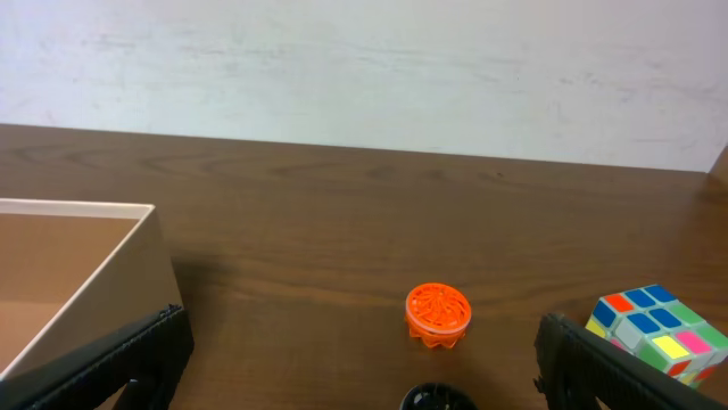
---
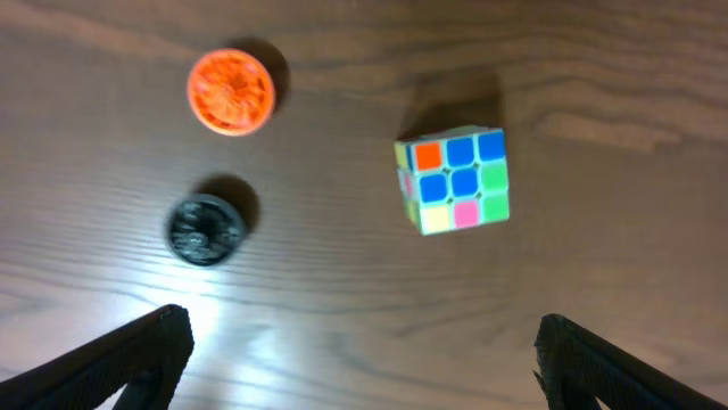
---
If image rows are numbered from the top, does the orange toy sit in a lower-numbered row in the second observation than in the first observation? yes
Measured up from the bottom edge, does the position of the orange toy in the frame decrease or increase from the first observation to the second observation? increase
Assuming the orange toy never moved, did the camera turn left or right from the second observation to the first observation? left
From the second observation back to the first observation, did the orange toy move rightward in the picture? yes
